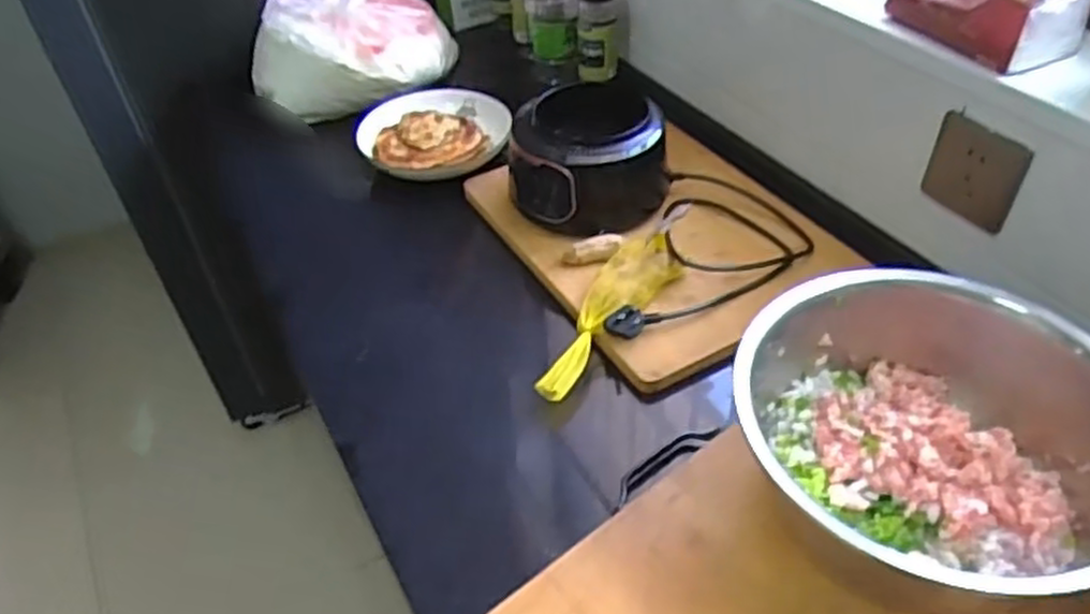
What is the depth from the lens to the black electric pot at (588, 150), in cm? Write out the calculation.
Opposite edges: (507, 159), (666, 159)
Actual span across the view: about 17.8 cm
Span in the image = 666 - 507 = 159 px
Focal length: about 800 px
Distance = focal length * actual span / span in the image = 800 * 17.8 / 159 = 89.6 cm
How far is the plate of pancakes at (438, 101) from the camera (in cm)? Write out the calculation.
Opposite edges: (355, 135), (509, 135)
Actual span across the view: about 20.3 cm
Span in the image = 509 - 355 = 154 px
Distance = focal length * actual span / span in the image = 800 * 20.3 / 154 = 105.5 cm
